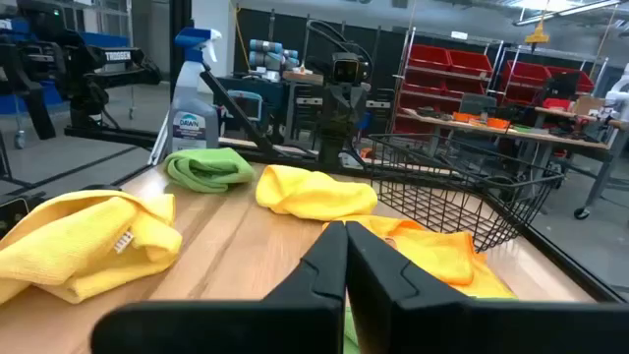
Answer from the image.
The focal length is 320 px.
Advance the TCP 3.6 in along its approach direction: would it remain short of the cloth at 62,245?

yes

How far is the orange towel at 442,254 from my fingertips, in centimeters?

Something like 36.7 cm.

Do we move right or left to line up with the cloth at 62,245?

From what I can see, left.

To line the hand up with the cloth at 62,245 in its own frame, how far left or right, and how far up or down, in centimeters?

Shift 23.0 cm to the left and 9.4 cm down.

